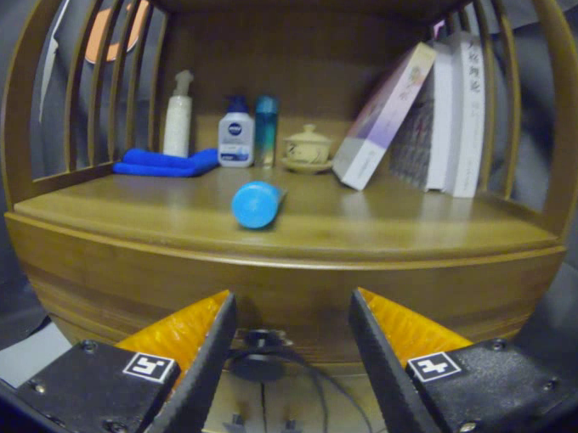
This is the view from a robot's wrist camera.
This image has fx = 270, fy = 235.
direct distance the point at x=246, y=281–the wooden cabinet @ x=290, y=275 = 2.8 centimetres
direct distance the point at x=338, y=17–the point at x=275, y=30 = 12.8 centimetres
direct distance the point at x=322, y=120–the point at x=303, y=161 = 11.7 centimetres
direct distance the point at x=307, y=335–the point at x=314, y=101 = 43.0 centimetres
distance camera to the wooden cabinet @ x=290, y=275 = 16.1 centimetres
camera-nearest of the point at x=307, y=335 and the point at x=303, y=161 = the point at x=307, y=335
